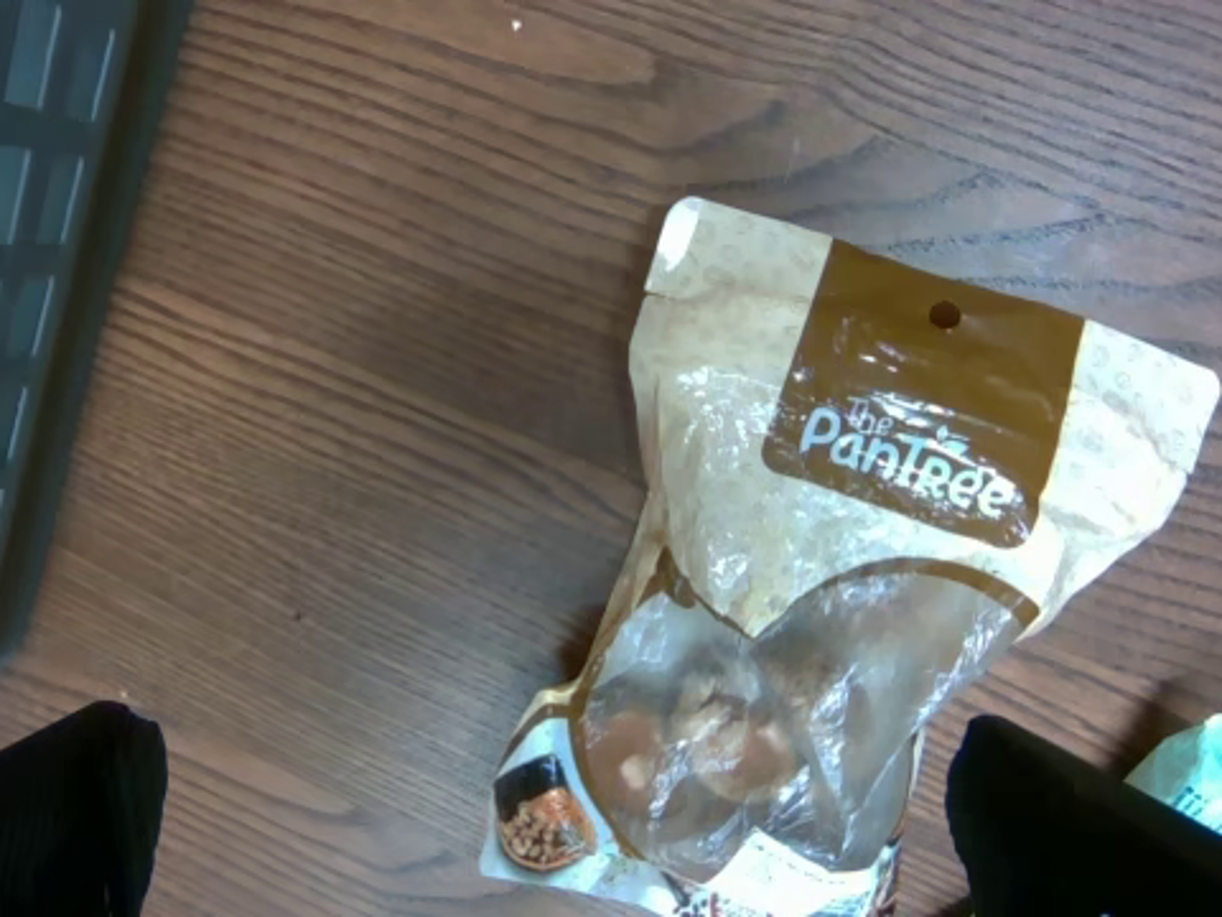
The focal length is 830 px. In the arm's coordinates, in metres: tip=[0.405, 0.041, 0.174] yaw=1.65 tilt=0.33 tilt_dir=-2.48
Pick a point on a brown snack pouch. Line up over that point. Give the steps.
Brown snack pouch: pixel (877, 587)
Where the gripper would land: (644, 482)
Offset right in the image: about 0.065 m
Offset up in the image: about -0.023 m
Image right, in the arm's axes = (cos(yaw), sin(yaw)) = (cos(1.65), sin(1.65)) = (-0.079, 0.997)
Image up, in the arm's axes = (-sin(yaw), cos(yaw)) = (-0.997, -0.079)
Move = offset right * image right + offset up * image up = 0.065 * (-0.079, 0.997) + (-0.023) * (-0.997, -0.079) = (0.018, 0.067) m
Target = tip + move = (0.405, 0.041) + (0.018, 0.067) = (0.423, 0.108) m
Length of the move = sqrt(0.018^2 + 0.067^2) = 0.069 m
Lined up to begin with (within 0.02 m)? 0.069 >= 0.02, so no
